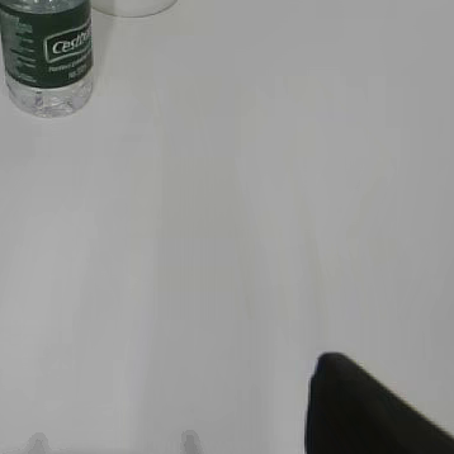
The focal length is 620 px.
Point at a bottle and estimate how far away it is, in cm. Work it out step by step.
Location: (45, 27)
Endpoints: (3, 57), (91, 54)
Span in pixels = sqrt((91 - 3)^2 + (57 - 54)^2) = 88 px
True span ≈ 5.3 cm
Distance from the camera = focal length * true span / span in pixels = 620 * 5.3 / 88 = 37.3 cm
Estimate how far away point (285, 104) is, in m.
0.436
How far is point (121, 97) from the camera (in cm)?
43.3
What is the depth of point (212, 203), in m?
0.381
